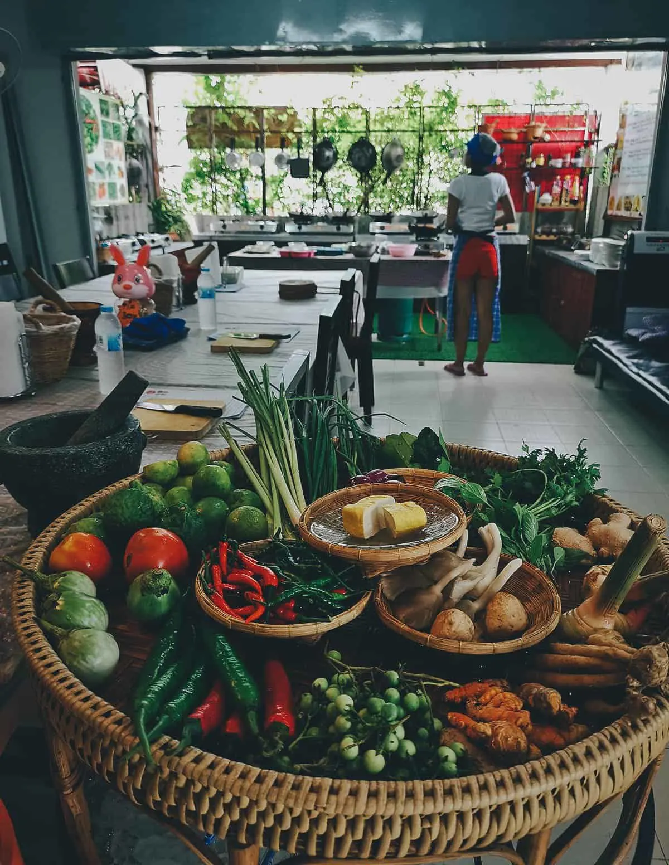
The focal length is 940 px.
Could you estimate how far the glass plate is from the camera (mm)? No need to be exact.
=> about 1076 mm
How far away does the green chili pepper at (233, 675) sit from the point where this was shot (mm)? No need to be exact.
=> about 935 mm
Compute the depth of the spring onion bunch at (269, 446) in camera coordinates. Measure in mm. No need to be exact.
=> about 1262 mm
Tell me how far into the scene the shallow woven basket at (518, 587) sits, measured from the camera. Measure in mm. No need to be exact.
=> about 1101 mm
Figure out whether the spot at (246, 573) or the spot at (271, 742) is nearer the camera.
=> the spot at (271, 742)
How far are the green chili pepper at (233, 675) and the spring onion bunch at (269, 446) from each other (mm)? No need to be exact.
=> about 396 mm
